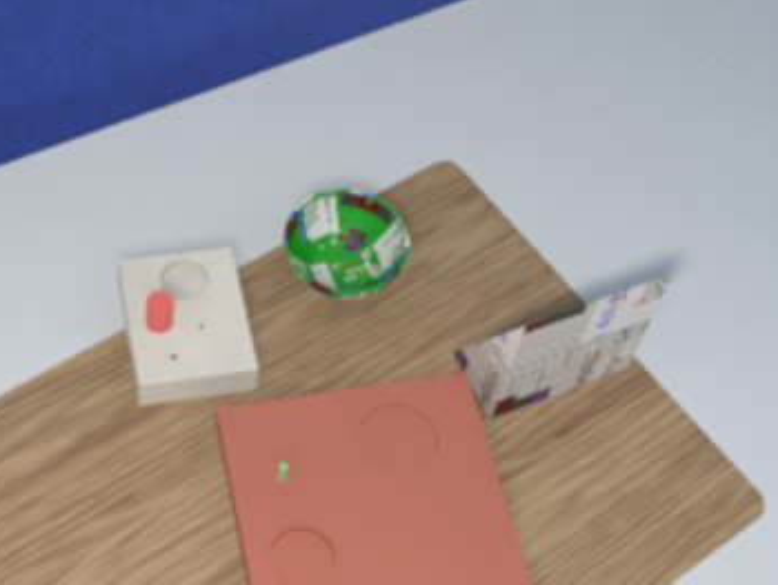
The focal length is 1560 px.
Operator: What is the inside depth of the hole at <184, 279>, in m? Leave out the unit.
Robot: 0.009
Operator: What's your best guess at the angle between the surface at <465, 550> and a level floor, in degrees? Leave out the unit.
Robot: 0
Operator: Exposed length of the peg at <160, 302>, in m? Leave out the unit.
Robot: 0.025
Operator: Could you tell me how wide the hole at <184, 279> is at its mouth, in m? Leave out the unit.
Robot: 0.035
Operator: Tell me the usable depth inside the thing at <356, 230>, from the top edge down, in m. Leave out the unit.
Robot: 0.036
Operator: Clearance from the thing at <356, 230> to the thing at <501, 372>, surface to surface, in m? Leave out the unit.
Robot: 0.067
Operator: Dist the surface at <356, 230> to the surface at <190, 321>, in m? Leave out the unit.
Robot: 0.155
